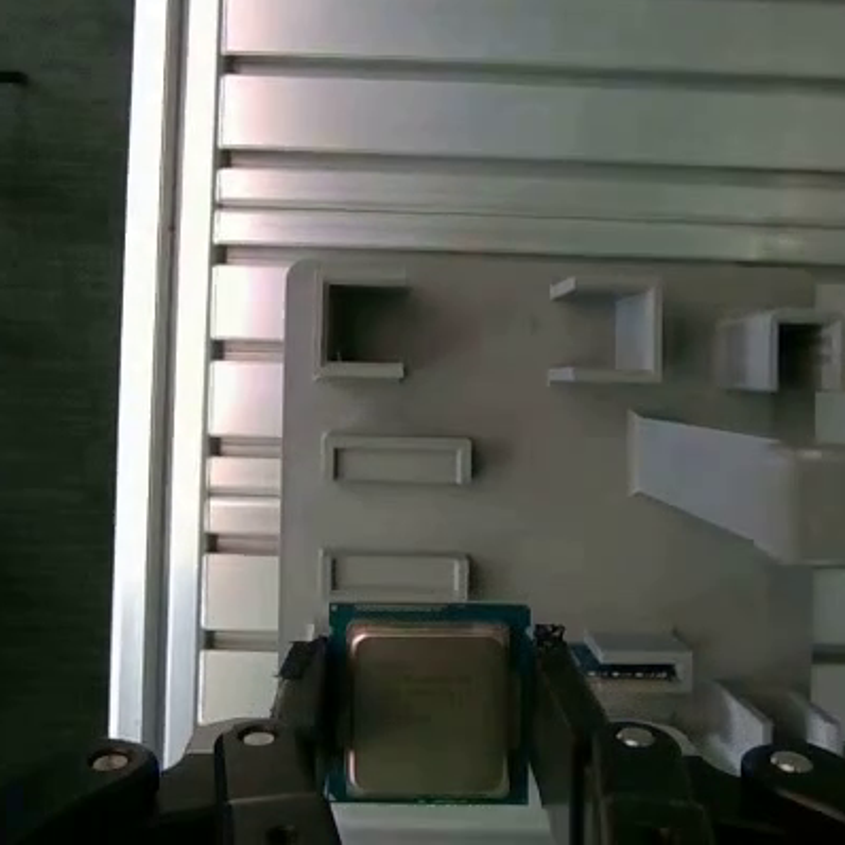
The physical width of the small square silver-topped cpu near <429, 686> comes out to 0.030 m.
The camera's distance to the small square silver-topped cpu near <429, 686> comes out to 0.151 m.
